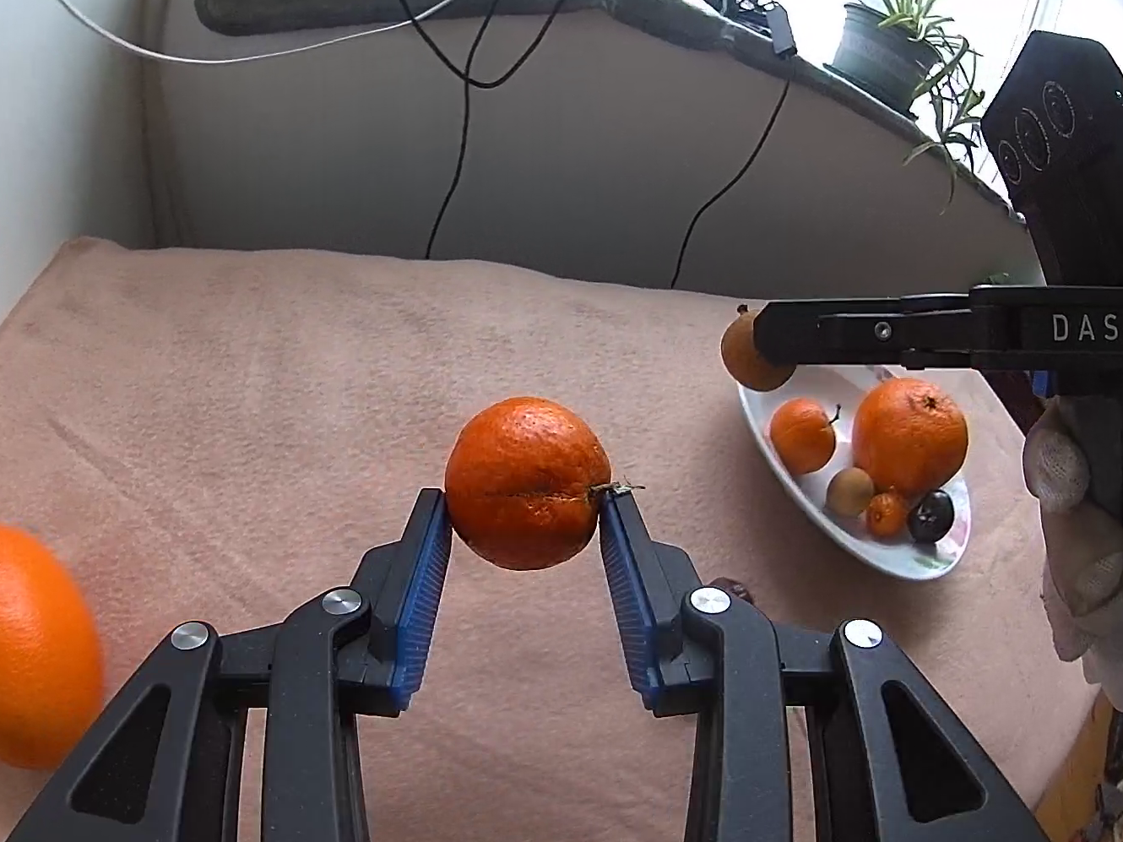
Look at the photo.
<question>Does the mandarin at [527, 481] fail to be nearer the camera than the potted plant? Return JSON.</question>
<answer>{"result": "no"}</answer>
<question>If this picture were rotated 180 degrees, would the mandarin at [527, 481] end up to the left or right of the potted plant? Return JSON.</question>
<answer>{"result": "right"}</answer>
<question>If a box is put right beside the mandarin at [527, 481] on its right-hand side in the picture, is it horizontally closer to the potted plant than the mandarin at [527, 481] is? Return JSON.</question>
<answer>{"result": "yes"}</answer>
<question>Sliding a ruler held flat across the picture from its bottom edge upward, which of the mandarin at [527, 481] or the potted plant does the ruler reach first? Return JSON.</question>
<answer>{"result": "the mandarin"}</answer>
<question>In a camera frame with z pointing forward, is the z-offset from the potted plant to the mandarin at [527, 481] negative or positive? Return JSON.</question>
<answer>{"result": "negative"}</answer>
